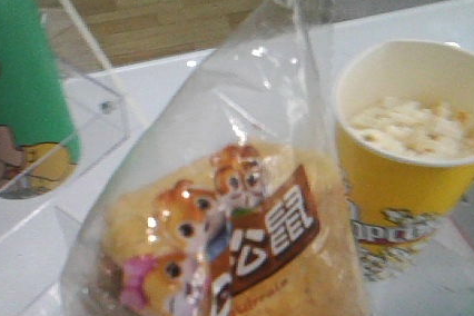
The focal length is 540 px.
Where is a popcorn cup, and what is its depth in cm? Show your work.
Position in the image: (401, 193)
Opposite edges: (334, 92), (460, 196)
Size in pixels = √((460 − 334)² + (196 − 92)²) = 163 px
Actual size ≈ 10.9 cm
Depth = focal length × actual size ÷ size in pixels = 540 × 10.9 ÷ 163 = 36.1 cm
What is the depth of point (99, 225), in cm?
11.0
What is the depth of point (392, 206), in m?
0.377
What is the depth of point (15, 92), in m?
0.256
